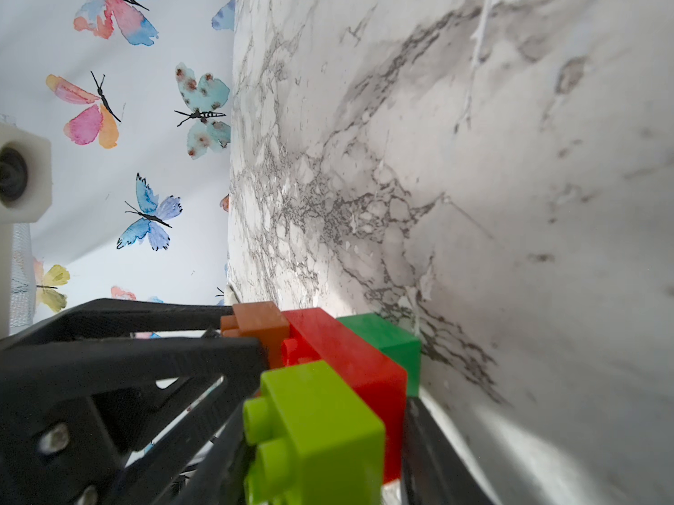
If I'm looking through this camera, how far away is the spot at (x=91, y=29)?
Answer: 47.3 cm.
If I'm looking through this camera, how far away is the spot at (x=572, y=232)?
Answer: 6.8 cm.
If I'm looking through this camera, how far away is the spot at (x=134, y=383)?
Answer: 10.8 cm.
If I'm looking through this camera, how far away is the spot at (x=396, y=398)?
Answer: 8.7 cm.
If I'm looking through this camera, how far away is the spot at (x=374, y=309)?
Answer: 13.7 cm.
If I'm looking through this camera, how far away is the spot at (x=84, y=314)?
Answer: 13.8 cm.
